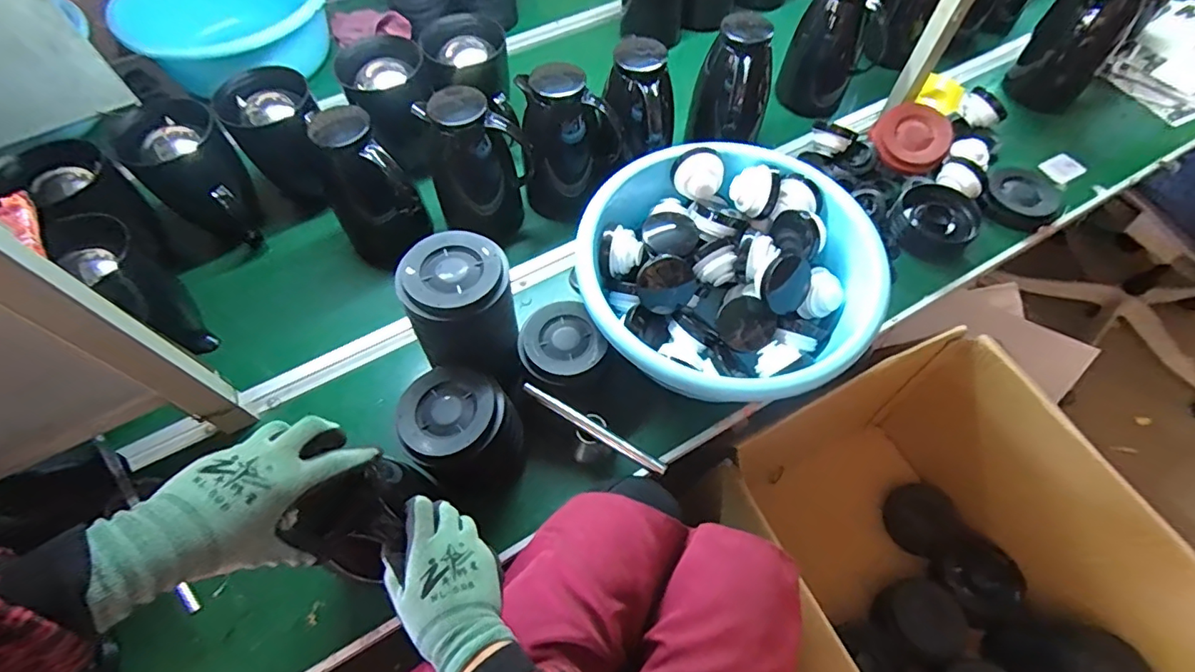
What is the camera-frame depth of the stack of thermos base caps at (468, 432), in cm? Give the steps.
Edges: (395, 430), (524, 431)
Actual size parallel to the image plane ≈ 15.3 cm
Apparent size = √((524 - 395)² + (431 - 430)²) = 129 px
Focal length ≈ 540 px
Depth = focal length · actual size / apparent size = 540 · 15.3 / 129 = 64.0 cm
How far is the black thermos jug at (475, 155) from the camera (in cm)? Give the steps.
Edges: (455, 84), (504, 246)
Actual size parallel to the image plane ≈ 23.7 cm
Apparent size = √((504 - 455)² + (246 - 84)²) = 169 px
Depth = focal length · actual size / apparent size = 540 · 23.7 / 169 = 75.7 cm
